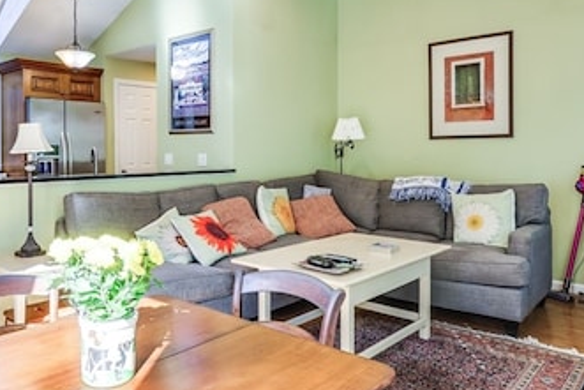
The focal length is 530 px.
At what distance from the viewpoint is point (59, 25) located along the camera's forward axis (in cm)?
562

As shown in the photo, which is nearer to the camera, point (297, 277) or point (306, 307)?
point (297, 277)

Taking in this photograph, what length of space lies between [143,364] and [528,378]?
7.85ft

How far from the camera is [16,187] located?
3.25 metres

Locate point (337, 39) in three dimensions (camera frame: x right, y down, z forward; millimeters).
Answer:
(476, -1674, 5658)

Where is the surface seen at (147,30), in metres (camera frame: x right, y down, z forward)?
(-1.53, -1.73, 5.34)

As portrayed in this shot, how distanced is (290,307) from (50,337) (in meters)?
2.73

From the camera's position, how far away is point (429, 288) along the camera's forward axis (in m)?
3.54

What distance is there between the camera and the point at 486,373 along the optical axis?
3.07 m

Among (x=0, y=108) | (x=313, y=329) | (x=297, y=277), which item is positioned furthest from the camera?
(x=0, y=108)

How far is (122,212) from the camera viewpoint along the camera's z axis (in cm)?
352

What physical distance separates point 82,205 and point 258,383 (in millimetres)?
2512

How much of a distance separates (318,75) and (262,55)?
0.88 metres

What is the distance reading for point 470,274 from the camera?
12.3ft

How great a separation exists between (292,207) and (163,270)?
153cm

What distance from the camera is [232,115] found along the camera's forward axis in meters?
4.54

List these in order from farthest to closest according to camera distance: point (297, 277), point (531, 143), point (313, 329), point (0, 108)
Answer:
point (0, 108)
point (531, 143)
point (313, 329)
point (297, 277)

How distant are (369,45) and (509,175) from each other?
1.85m

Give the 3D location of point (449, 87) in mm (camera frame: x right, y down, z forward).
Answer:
(1421, -1003, 4998)

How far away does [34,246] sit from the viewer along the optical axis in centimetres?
315

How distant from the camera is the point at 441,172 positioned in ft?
16.8

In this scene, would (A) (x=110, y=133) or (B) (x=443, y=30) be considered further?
(A) (x=110, y=133)

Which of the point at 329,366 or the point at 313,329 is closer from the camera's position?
the point at 329,366
